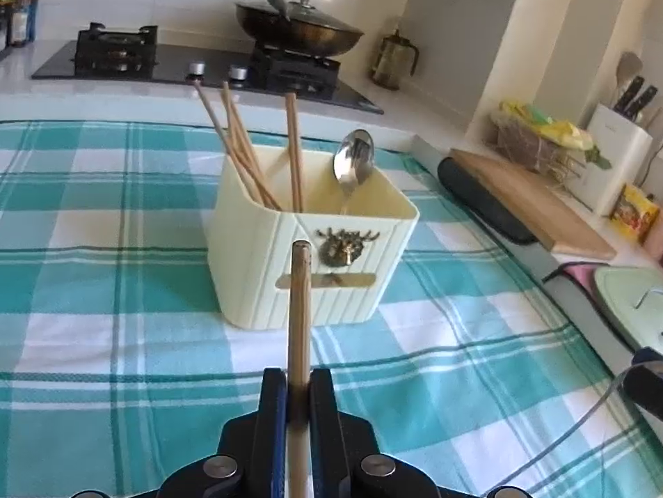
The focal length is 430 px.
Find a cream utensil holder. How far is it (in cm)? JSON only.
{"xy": [252, 240], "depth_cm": 32.7}
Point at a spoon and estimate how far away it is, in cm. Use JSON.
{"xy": [352, 164], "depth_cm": 43.0}
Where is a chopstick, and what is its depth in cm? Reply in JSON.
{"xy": [290, 99], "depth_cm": 41.7}
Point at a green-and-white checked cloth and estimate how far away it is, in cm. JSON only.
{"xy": [35, 344], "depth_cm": 30.2}
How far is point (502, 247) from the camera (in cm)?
62.9
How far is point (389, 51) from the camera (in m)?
1.173
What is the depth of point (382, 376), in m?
0.375
